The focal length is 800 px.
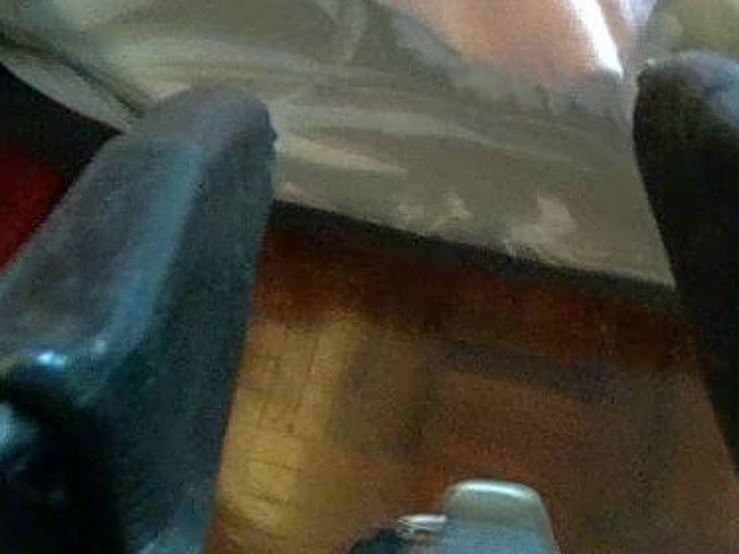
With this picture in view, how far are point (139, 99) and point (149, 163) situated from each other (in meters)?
0.316

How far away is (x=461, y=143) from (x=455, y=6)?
128mm

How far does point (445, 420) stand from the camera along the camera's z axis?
62.3cm

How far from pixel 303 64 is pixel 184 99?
23.6cm

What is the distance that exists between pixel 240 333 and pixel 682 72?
0.185ft

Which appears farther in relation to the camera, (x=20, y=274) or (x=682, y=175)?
(x=682, y=175)

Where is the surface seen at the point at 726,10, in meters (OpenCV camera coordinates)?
(0.107, -0.079, 0.221)

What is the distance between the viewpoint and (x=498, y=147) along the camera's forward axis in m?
0.339

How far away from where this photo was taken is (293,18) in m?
0.288

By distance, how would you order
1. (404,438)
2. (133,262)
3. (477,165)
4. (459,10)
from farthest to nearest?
(404,438)
(477,165)
(459,10)
(133,262)

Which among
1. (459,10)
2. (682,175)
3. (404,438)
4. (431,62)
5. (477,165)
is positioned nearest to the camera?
(682,175)

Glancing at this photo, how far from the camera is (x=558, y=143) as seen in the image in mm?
323

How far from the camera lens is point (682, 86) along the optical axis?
8.3 centimetres

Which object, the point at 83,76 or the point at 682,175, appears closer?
the point at 682,175

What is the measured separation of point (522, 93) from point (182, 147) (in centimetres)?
24.3

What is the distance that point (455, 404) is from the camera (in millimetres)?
624

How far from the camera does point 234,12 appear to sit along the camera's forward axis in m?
0.292

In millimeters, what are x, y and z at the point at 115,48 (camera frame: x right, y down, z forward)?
(-106, -96, 331)

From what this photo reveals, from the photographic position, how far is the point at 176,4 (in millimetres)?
295

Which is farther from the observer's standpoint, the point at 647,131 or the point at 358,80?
the point at 358,80

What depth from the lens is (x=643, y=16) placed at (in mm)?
199

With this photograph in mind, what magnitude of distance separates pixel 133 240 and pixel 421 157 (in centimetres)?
30.9

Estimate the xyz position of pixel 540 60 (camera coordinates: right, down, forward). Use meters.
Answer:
(0.048, -0.061, 0.216)
